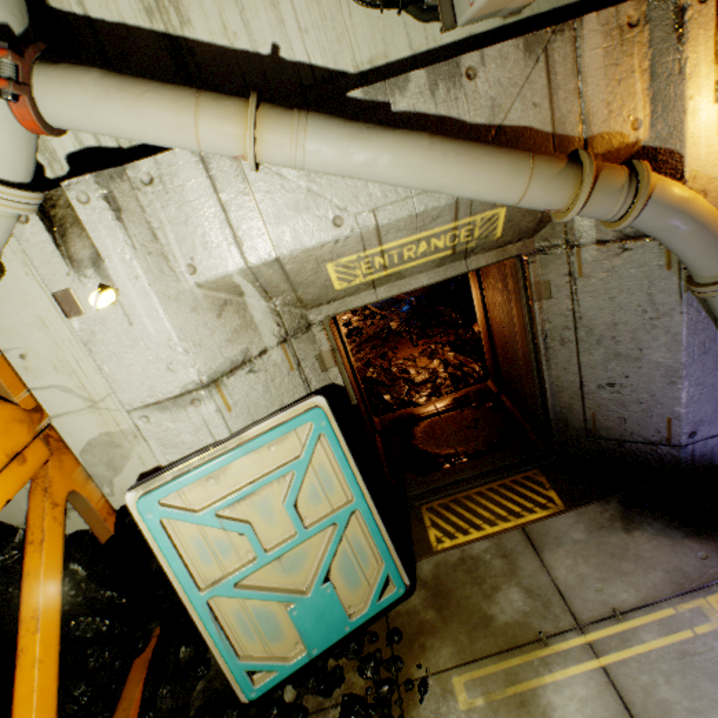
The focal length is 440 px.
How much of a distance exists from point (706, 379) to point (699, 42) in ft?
8.68

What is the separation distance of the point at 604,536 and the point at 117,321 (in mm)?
4461

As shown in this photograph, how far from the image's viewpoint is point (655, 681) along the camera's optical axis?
9.56ft

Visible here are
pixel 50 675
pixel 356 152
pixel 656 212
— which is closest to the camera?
pixel 356 152

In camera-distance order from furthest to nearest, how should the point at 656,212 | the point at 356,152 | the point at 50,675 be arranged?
the point at 50,675
the point at 656,212
the point at 356,152

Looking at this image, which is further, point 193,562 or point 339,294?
point 339,294

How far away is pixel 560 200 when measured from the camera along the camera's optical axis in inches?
114

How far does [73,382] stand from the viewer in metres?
3.78

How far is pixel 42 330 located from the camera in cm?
359

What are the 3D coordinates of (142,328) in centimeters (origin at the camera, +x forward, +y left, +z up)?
(322, 154, 22)

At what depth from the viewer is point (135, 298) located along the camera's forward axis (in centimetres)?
313

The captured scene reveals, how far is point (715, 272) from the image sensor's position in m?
3.09

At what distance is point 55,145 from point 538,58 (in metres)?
3.29

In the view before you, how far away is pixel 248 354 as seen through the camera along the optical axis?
144 inches

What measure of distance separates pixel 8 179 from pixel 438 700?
4.48 meters

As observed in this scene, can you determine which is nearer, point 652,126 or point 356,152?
point 356,152

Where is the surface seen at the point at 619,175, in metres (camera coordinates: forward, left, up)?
(2.85, -1.73, 1.21)

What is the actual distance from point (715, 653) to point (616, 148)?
11.9 feet

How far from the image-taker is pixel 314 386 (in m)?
4.13

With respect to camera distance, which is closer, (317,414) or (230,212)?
(230,212)

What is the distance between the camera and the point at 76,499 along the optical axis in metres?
3.99

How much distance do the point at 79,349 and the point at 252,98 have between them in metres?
2.44

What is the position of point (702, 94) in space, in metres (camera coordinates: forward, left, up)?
(2.91, -2.34, 1.80)
